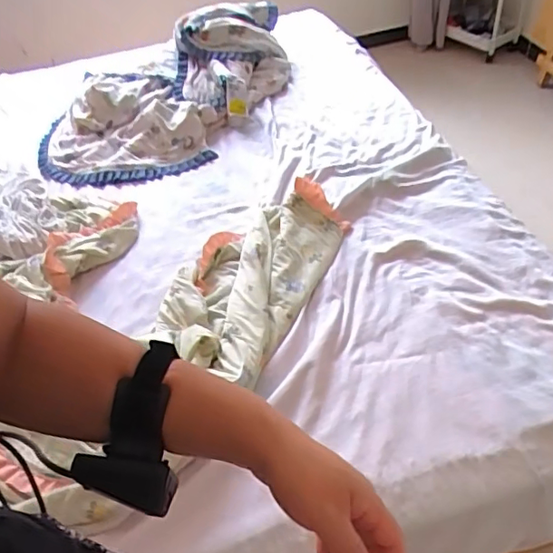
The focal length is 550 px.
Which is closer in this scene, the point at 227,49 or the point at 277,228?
the point at 277,228

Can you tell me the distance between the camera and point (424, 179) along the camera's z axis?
1243mm

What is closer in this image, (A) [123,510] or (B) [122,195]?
(A) [123,510]

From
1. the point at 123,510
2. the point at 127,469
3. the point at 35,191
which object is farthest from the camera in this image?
the point at 35,191

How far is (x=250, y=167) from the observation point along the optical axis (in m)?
1.403

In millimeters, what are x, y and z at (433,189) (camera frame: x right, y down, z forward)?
(350, -193, 1221)

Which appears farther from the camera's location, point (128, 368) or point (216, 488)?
point (216, 488)

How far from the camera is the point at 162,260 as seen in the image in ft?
3.678

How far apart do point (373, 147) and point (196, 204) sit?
0.462 meters

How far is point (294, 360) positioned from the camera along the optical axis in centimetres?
93.2

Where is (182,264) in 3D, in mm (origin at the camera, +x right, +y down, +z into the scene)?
(-186, -24, 1090)

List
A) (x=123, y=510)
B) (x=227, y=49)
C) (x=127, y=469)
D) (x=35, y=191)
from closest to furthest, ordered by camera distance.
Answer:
1. (x=127, y=469)
2. (x=123, y=510)
3. (x=35, y=191)
4. (x=227, y=49)

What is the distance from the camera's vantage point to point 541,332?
3.044ft

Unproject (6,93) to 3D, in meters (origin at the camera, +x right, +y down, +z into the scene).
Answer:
(-0.821, -0.556, 1.665)

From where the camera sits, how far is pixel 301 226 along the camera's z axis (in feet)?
3.659

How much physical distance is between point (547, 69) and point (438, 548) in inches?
94.57

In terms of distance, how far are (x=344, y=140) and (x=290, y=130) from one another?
16.2 centimetres

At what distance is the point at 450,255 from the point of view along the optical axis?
1.069 meters

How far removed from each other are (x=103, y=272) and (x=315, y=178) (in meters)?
0.508

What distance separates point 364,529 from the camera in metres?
0.380

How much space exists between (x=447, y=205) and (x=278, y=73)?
65.1cm

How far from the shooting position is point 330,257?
109.0 cm

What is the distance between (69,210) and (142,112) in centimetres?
32.5
